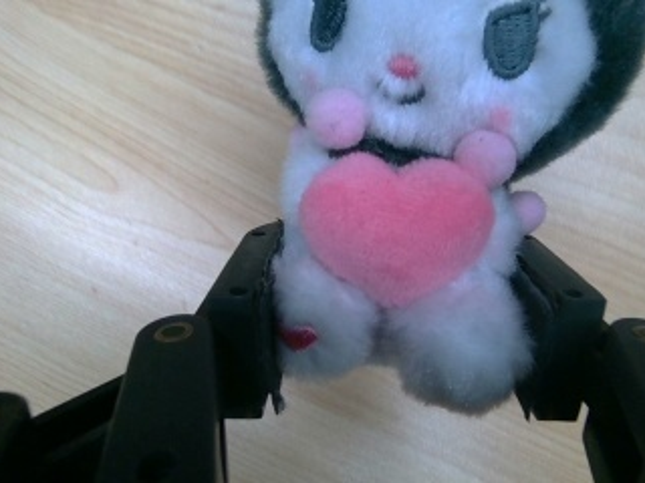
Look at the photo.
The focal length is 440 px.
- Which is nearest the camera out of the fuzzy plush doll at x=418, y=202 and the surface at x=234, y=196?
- the fuzzy plush doll at x=418, y=202
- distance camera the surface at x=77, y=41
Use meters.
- It's 0.169 m away.
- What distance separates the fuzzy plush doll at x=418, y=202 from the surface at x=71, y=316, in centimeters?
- approx 15.7 cm
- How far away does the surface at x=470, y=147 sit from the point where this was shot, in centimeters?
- 7.2 cm.
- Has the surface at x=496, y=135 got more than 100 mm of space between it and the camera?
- no
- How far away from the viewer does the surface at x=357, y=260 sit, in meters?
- I'd estimate 0.072 m.
